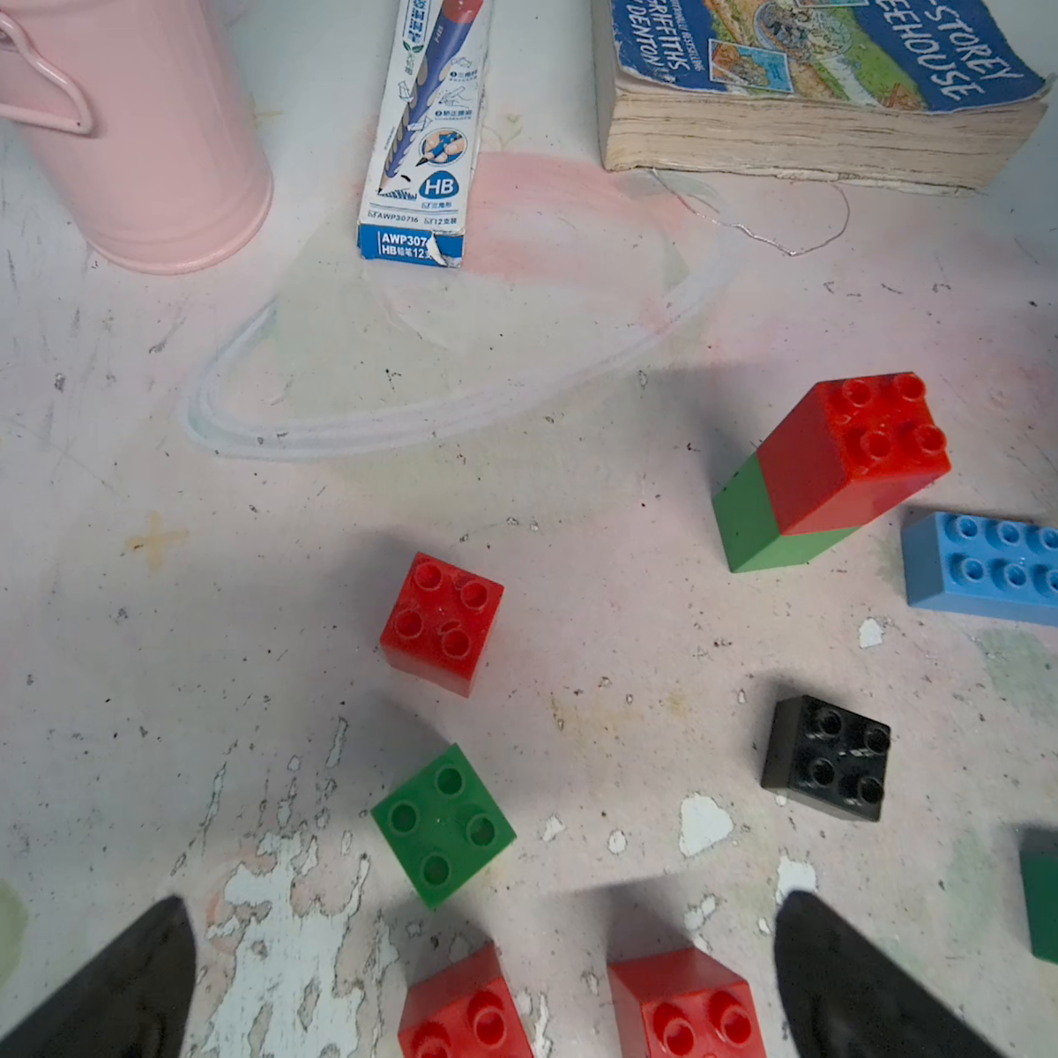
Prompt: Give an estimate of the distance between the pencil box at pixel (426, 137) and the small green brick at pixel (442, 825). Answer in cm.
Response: The real-world distance between the pencil box at pixel (426, 137) and the small green brick at pixel (442, 825) is approximately 28.7 centimeters.

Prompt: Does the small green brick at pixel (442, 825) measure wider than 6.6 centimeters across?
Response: no

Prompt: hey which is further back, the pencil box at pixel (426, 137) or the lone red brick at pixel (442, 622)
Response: When the pencil box at pixel (426, 137) and the lone red brick at pixel (442, 622) are compared by camera distance, the farther is the pencil box.

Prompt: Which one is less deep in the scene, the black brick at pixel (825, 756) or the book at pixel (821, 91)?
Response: The nearer to the camera, of the black brick at pixel (825, 756) and the book at pixel (821, 91), is the black brick.

